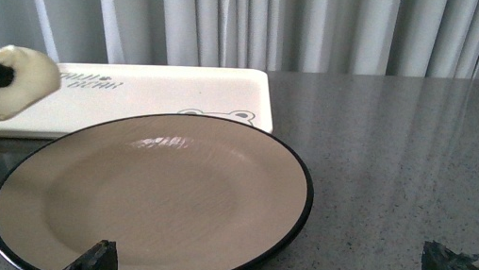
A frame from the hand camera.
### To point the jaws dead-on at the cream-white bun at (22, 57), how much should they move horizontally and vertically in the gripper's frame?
13.9 centimeters to the left; 1.3 centimeters up

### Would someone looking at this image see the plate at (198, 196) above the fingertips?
yes

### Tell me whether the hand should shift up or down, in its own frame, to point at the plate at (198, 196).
down

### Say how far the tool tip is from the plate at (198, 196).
~20.5 centimeters

